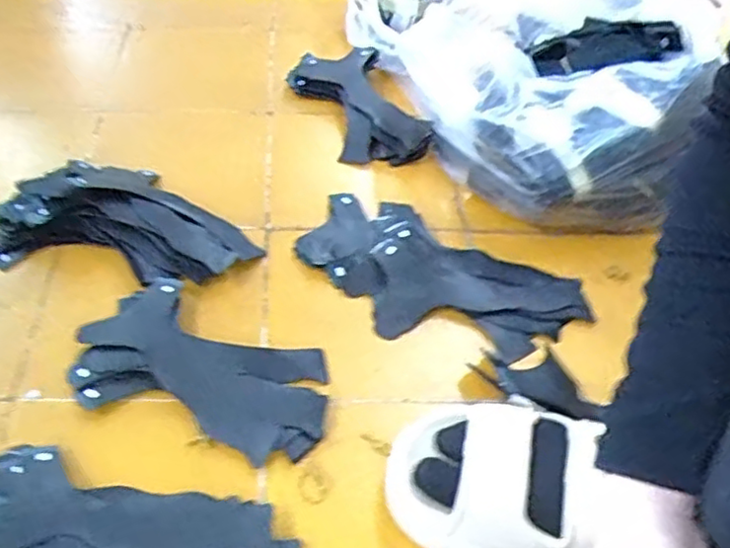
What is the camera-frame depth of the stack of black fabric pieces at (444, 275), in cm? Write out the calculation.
Edge pixels: (329, 203), (593, 320)
Actual size across the line of sight: about 26.5 cm
Size in pixels = sqrt((593 - 329)^2 + (320 - 203)^2) = 289 px
Focal length: about 660 px
Depth = focal length * actual size / size in pixels = 660 * 26.5 / 289 = 60.5 cm
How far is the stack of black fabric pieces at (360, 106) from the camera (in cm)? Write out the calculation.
Edge pixels: (327, 59), (399, 166)
Actual size across the line of sight: about 15.1 cm
Size in pixels = sqrt((399 - 327)^2 + (166 - 59)^2) = 129 px
Depth = focal length * actual size / size in pixels = 660 * 15.1 / 129 = 77.3 cm
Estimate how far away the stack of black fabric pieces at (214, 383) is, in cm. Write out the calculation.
Edge pixels: (78, 329), (326, 416)
Actual size across the line of sight: about 21.4 cm
Size in pixels = sqrt((326 - 78)^2 + (416 - 329)^2) = 263 px
Depth = focal length * actual size / size in pixels = 660 * 21.4 / 263 = 53.7 cm
